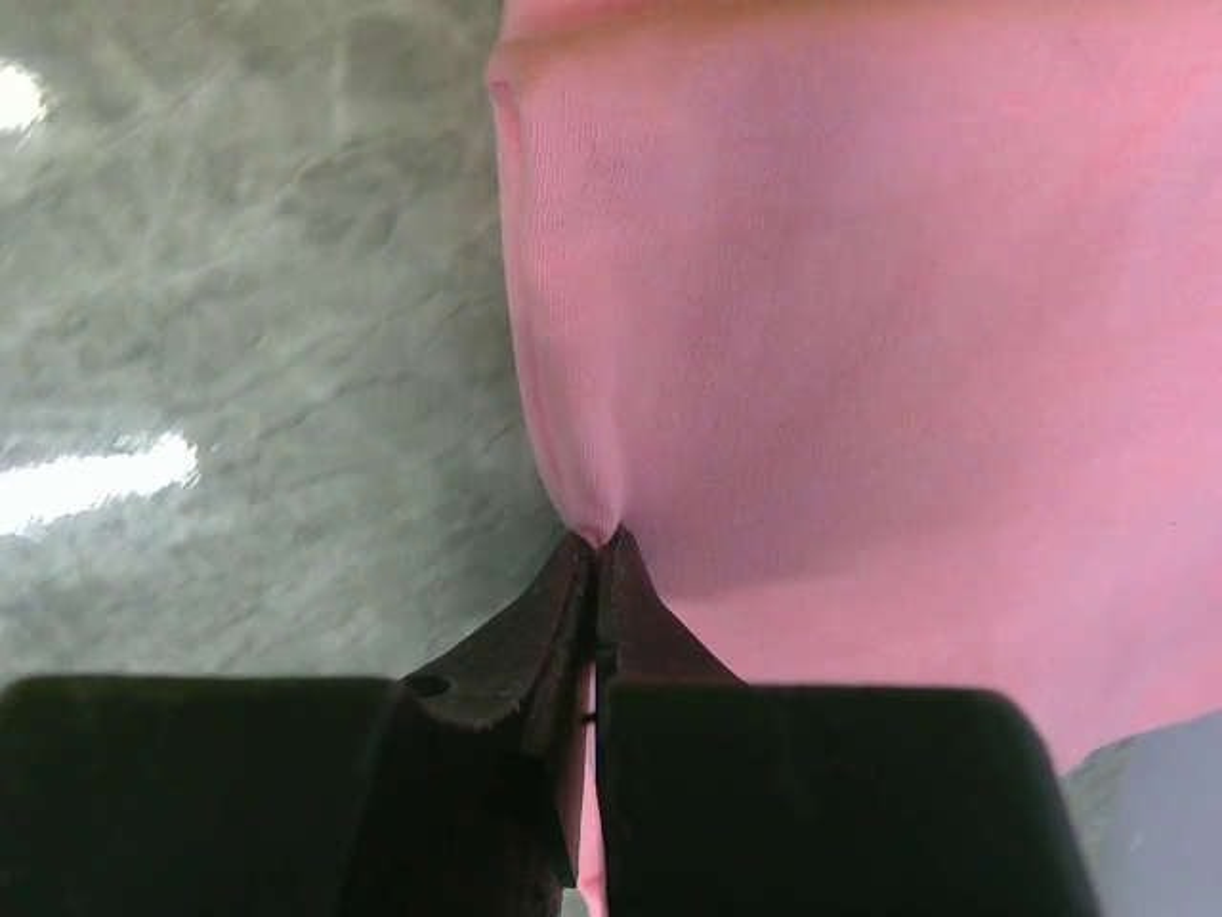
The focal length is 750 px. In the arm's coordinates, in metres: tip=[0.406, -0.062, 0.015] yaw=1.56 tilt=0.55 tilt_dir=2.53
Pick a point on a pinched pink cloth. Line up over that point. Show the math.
Pinched pink cloth: pixel (863, 268)
Spot straight below the gripper: (599, 548)
Offset right in the picture ~ 0.050 m
Offset up in the picture ~ 0.053 m
Picture right, in the arm's axes = (cos(yaw), sin(yaw)) = (cos(1.56), sin(1.56)) = (0.011, 1.000)
Picture up, in the arm's axes = (-sin(yaw), cos(yaw)) = (-1.000, 0.011)
Move = offset right * picture right + offset up * picture up = 0.050 * (0.011, 1.000) + 0.053 * (-1.000, 0.011) = (-0.052, 0.051) m
New position = tip + move = (0.406, -0.062) + (-0.052, 0.051) = (0.354, -0.011) m
Distance to move = sqrt((-0.052)**2 + 0.051**2) = 0.073 m
Lined up before moving (within 0.02 m)? 0.073 >= 0.02, so no
